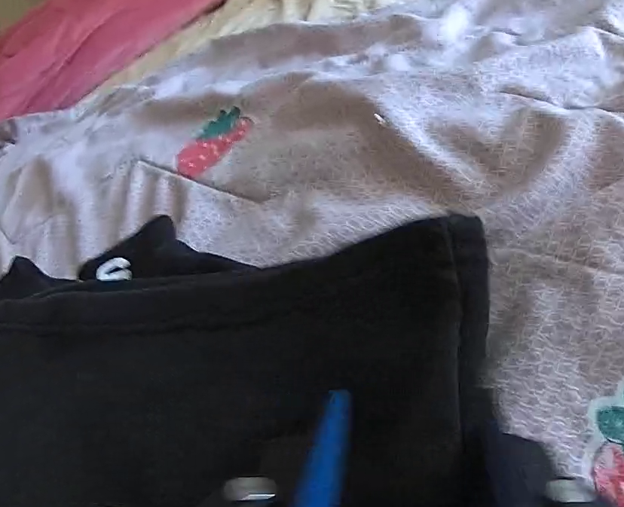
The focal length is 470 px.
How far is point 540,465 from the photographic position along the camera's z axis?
2.90 inches

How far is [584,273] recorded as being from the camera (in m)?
0.132

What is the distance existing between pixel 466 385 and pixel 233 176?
0.584ft

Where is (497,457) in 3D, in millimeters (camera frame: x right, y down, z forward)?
(35, 40, 79)

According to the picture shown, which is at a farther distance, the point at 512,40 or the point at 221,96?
the point at 221,96

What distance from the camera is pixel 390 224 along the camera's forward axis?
0.185 metres

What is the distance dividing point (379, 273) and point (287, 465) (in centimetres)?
7.0

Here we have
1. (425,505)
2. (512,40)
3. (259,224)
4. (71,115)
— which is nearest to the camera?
(425,505)

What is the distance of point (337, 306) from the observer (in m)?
0.143

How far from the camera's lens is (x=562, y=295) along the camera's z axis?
131mm

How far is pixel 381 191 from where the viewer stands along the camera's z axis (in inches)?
7.82

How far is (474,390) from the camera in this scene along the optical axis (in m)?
0.111

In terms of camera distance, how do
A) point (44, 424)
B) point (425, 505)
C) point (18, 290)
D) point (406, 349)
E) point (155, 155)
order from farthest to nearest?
point (155, 155) > point (18, 290) > point (44, 424) > point (406, 349) > point (425, 505)

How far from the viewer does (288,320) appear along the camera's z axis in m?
0.150

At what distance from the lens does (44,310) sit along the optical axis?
19.6 centimetres

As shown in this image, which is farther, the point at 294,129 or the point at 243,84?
the point at 243,84

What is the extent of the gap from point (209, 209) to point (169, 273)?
54 millimetres

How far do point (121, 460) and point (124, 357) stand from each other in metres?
0.043

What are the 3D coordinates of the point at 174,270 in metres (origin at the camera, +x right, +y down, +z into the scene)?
(-0.061, 0.007, 0.197)

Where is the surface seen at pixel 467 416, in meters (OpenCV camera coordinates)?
(0.038, 0.041, 0.106)

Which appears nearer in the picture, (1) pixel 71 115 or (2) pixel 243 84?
(2) pixel 243 84

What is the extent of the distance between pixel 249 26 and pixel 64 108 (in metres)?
0.375

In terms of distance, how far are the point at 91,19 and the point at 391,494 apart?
0.919 metres
